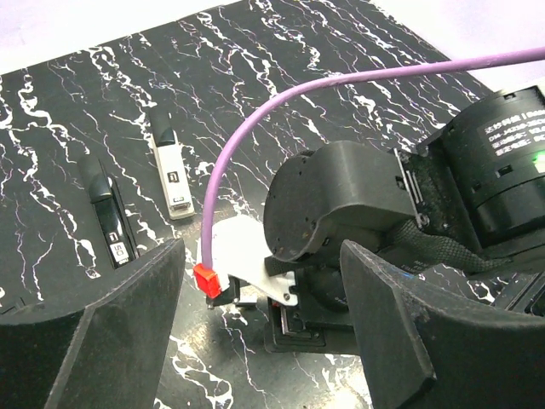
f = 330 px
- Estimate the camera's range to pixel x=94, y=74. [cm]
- Roughly 53.9 cm
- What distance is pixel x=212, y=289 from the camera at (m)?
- Roughly 0.222 m
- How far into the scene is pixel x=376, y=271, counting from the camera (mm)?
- Roughly 103 mm
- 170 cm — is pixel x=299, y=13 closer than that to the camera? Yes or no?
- Yes
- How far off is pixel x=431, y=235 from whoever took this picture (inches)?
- Roughly 6.4 in
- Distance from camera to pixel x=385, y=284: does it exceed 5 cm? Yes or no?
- Yes
